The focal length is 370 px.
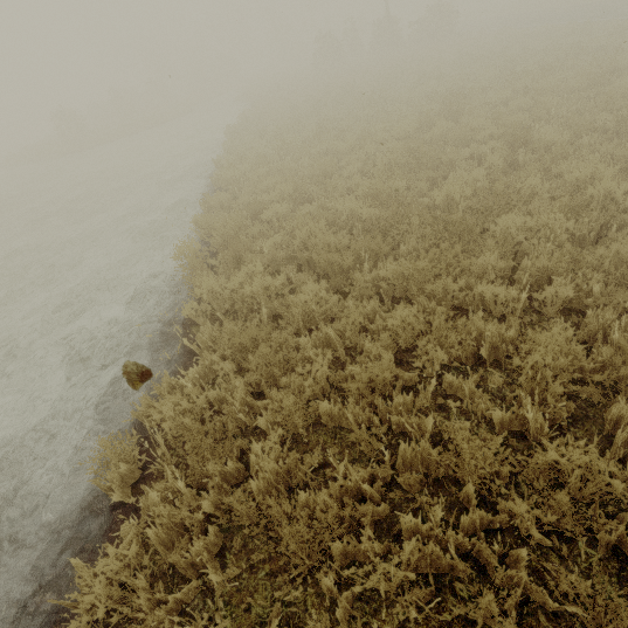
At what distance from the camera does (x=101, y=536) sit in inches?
135

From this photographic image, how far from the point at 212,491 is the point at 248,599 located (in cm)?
86

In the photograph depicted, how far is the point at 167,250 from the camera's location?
8.90m

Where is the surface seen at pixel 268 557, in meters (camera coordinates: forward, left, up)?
(2.94, 0.36, -1.93)

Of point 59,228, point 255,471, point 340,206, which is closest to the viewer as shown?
point 255,471

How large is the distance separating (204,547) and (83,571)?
2.88ft

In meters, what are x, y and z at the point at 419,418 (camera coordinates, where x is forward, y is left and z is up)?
(3.65, -1.03, -1.02)

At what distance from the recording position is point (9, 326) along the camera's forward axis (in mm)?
7585

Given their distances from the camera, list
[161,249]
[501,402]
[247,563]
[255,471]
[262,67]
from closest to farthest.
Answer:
[247,563] < [255,471] < [501,402] < [161,249] < [262,67]

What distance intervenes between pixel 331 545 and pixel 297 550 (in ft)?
0.81

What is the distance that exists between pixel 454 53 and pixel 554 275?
23.1 meters

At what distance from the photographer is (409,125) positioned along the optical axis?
1001 cm

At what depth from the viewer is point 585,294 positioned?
423 centimetres

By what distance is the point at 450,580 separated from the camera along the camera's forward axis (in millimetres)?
2567

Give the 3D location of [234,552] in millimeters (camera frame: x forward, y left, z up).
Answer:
(3021, 651, -1950)

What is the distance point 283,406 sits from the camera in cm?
360

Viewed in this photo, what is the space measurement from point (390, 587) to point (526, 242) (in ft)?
14.9

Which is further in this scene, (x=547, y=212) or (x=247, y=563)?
(x=547, y=212)

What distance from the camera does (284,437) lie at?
369cm

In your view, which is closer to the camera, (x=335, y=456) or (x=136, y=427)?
(x=335, y=456)

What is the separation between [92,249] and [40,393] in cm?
586

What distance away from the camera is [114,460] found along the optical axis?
12.4 ft

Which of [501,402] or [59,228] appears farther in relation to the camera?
[59,228]
